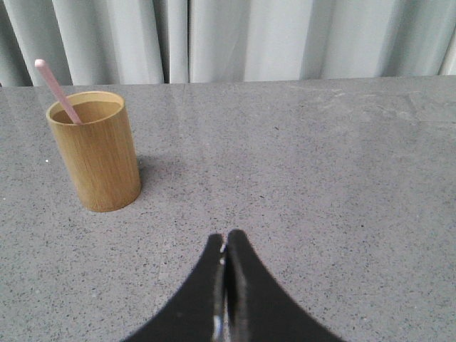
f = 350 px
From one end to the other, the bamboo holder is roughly 0.147 m.
